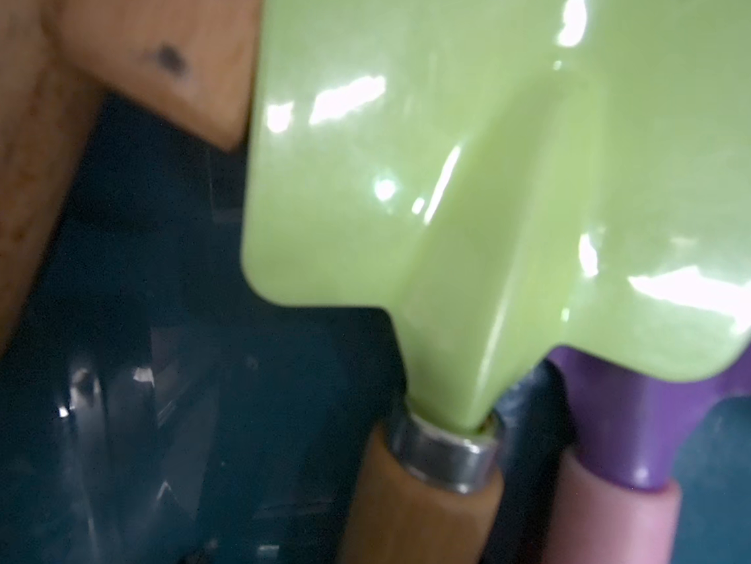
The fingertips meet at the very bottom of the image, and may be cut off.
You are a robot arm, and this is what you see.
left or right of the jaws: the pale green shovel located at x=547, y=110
right
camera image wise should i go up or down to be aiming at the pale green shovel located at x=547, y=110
up
